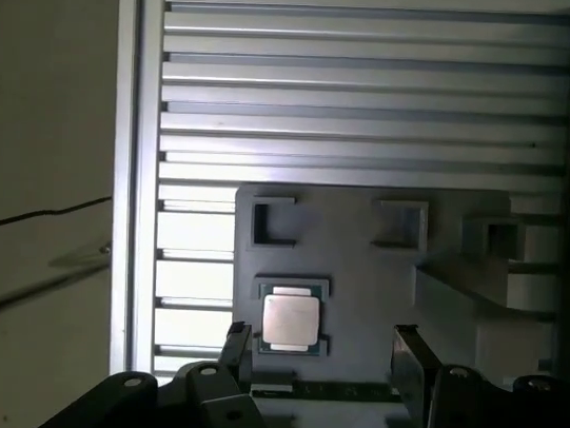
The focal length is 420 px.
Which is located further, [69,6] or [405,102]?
[69,6]

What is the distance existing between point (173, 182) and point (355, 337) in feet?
0.63

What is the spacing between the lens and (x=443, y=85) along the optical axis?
0.33 metres

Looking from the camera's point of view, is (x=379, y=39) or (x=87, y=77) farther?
(x=87, y=77)

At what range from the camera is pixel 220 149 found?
33.5 cm

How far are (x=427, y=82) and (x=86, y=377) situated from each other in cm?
124.5

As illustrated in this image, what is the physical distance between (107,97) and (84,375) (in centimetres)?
79.6

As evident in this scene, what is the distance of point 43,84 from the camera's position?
3.840ft

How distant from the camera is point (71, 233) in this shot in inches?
46.39

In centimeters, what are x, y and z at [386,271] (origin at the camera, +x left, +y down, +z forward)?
(-8.0, 4.5, 32.8)

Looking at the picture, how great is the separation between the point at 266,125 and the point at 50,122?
1078 mm

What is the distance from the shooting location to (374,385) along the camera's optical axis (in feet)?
1.08

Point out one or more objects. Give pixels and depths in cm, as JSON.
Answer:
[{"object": "cpu", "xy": [292, 318], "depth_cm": 31.6}, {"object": "flat grey plastic tray", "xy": [365, 270], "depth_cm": 32.8}]

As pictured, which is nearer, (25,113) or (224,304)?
(224,304)

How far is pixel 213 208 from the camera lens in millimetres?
339

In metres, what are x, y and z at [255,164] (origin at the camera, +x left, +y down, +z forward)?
(0.024, -0.039, 0.335)

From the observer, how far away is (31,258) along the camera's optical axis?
118.6 cm

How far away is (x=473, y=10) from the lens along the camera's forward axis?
32.3 centimetres
